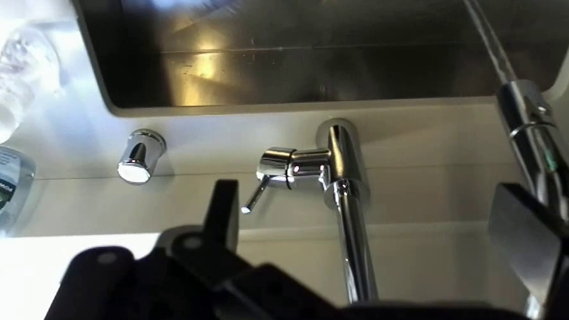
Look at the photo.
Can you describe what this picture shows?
It shows a shiny chrome faucet mounted on a pale counter beside a dark metal sink, with parts of a black gripper in the foreground.

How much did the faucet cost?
I can't tell the faucet's price from a photo.

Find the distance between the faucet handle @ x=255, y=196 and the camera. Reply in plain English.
From the lens, the faucet handle @ x=255, y=196 is about 21.1 inches away.

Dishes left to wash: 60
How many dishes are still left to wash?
60 dishes

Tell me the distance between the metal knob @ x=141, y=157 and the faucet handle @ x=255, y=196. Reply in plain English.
Between the metal knob @ x=141, y=157 and the faucet handle @ x=255, y=196, the distance is 5.8 inches.

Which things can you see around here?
I can see a sink, a chrome faucet, a short metal knob, clear containers on the left, and dark gripper parts.

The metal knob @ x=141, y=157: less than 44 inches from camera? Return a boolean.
True

